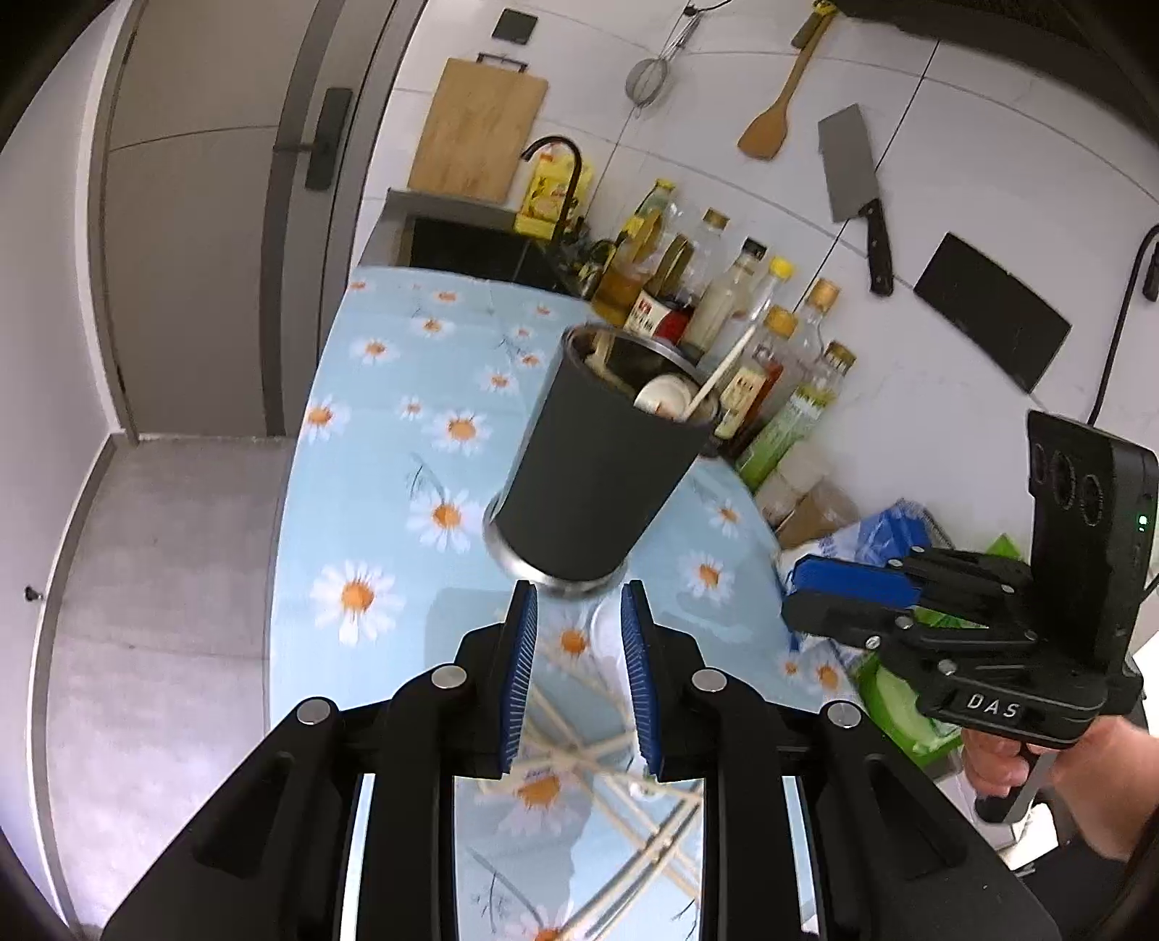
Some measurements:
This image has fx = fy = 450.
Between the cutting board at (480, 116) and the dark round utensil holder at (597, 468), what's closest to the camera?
The nearer one is the dark round utensil holder.

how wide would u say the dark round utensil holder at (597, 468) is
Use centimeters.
Looks like 9.7 centimeters.

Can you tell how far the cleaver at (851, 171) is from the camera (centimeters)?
Close to 38.5 centimeters.

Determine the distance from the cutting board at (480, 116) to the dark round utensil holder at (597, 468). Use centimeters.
Looks like 105.2 centimeters.

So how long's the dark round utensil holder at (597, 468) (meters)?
It's 0.192 meters long.

